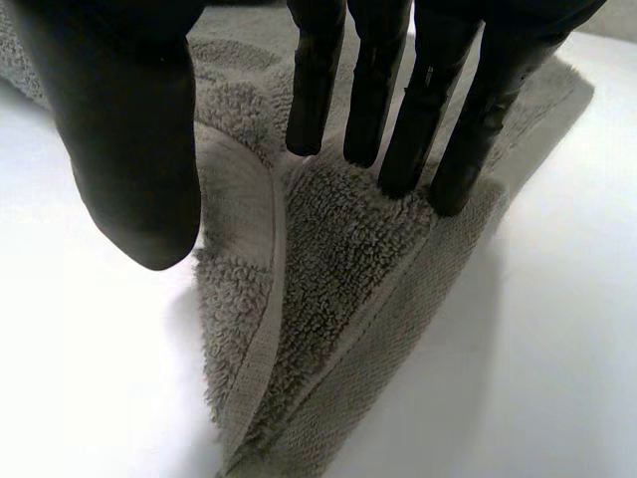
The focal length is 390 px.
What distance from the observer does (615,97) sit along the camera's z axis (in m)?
0.334

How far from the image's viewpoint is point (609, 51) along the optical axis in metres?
0.461
